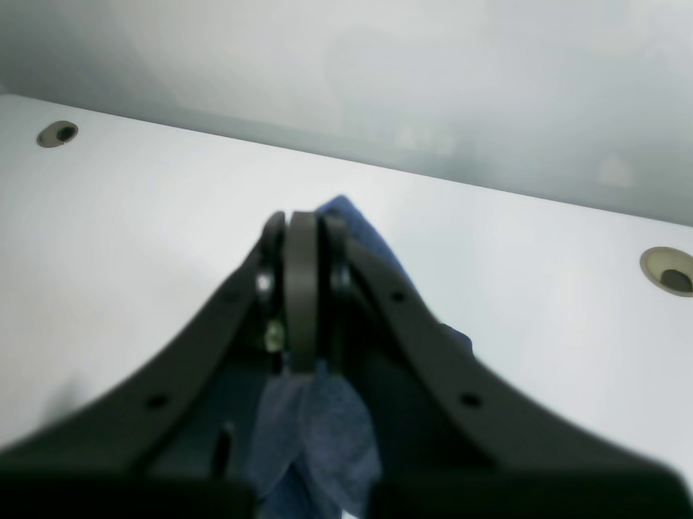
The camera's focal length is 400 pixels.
Please estimate how far the surface at <626, 228> lies from the surface at <218, 83>. [cm] Reply in plain English. The distance of the surface at <626, 228> from the surface at <218, 83> is about 59.9 cm.
How far is the surface at <42, 189> from me, looking through this camera in cm? Reply in plain English. The distance from the camera to the surface at <42, 189> comes out to 53.4 cm.
What's the camera depth reading for the surface at <626, 228> in cm? Reply in plain English. From the viewpoint of this photo, the surface at <626, 228> is 51.0 cm away.
Quick one: depth of the surface at <218, 83> in cm? Reply in plain English. Relative to the camera, the surface at <218, 83> sits at a depth of 60.4 cm.
What's the camera's distance to the surface at <609, 197> in cm? Reply in plain English. The distance between the lens and the surface at <609, 197> is 56.5 cm.
Depth reading at the surface at <685, 366> in cm? Reply in plain English. Seen from the camera, the surface at <685, 366> lies at a depth of 40.7 cm.
What's the range from the camera to the surface at <665, 114> in cm? Reply in plain English. The surface at <665, 114> sits 47.2 cm from the camera.
What is the depth value of the surface at <585, 333> in cm? Reply in plain English. In camera coordinates, the surface at <585, 333> has a depth of 42.6 cm.
